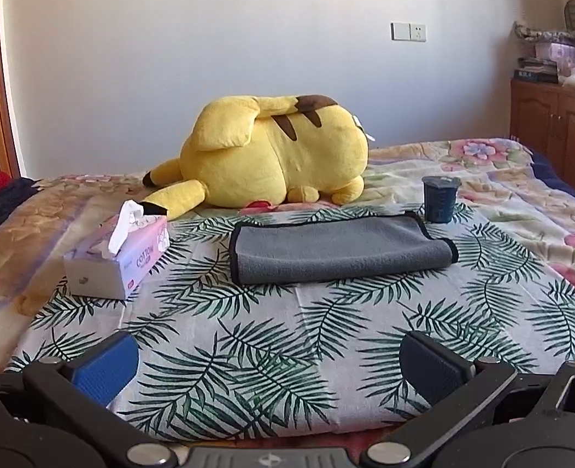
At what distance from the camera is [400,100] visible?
172.3 cm

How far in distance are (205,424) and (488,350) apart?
0.833 feet

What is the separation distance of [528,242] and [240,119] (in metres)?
0.56

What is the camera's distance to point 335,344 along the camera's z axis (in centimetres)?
36.8

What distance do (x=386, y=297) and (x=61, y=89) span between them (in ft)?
5.74

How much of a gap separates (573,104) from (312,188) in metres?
1.29

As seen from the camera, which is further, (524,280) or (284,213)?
(284,213)

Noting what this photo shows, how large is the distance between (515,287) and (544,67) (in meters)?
1.58

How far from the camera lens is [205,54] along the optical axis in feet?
5.18

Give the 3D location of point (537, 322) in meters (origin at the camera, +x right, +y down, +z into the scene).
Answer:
(0.268, 0.093, 0.369)

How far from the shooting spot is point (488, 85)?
170.8 centimetres

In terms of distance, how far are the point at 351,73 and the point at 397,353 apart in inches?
61.05

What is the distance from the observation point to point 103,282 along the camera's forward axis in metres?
0.44

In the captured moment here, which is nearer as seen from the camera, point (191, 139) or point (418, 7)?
point (191, 139)

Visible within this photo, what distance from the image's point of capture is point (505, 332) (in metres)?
0.36

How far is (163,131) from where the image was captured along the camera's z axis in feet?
5.56

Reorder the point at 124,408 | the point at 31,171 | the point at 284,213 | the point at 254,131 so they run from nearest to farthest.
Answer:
the point at 124,408, the point at 284,213, the point at 254,131, the point at 31,171

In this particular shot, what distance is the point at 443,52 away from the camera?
1.64 metres

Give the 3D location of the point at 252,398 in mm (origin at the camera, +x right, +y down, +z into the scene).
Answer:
(-27, 127, 297)

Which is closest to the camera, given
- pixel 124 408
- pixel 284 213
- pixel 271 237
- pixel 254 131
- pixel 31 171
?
pixel 124 408

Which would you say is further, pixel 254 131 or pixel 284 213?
pixel 254 131

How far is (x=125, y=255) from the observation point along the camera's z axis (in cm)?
44.7

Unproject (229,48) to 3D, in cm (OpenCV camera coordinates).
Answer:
(-24.0, -78.3, 158.2)
